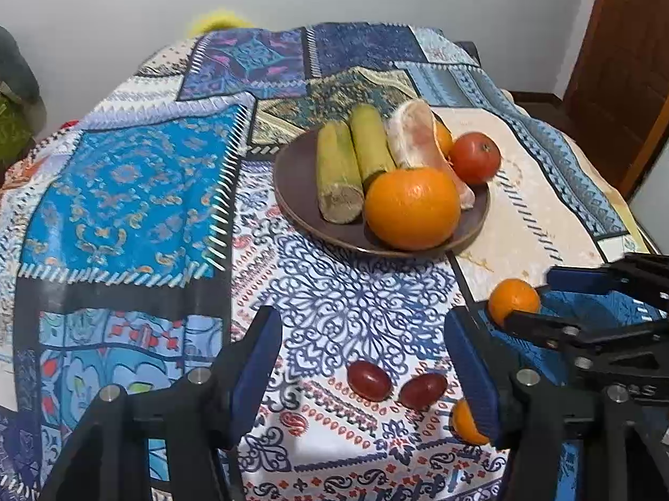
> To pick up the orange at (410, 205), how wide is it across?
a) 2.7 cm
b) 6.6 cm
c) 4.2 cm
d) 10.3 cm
b)
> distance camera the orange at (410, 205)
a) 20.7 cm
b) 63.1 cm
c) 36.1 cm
a)
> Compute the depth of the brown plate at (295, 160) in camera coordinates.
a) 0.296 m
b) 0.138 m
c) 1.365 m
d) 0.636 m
a)
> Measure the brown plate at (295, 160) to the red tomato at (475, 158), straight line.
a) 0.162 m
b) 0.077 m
a)
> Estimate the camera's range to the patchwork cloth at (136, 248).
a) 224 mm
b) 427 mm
a)
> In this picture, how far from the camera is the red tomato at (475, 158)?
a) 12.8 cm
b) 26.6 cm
b)
